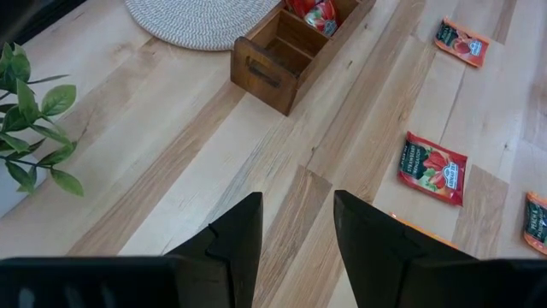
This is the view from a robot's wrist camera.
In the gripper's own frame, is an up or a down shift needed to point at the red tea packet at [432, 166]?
Go down.
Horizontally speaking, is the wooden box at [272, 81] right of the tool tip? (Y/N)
N
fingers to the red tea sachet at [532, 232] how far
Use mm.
Distance is 327 millimeters.
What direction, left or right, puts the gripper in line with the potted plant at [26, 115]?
Easy: left.
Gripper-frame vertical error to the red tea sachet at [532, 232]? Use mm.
The gripper should go 120 millimeters down.
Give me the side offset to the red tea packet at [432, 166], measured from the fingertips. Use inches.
Around 6.4 inches to the right.
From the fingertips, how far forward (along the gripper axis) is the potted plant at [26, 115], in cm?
The potted plant at [26, 115] is 7.9 centimeters ahead.
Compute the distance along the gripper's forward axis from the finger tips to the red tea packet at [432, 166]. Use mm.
Estimated 186 millimeters.
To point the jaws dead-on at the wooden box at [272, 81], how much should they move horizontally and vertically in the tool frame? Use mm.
You'd move 14 millimeters to the left and 31 millimeters up.
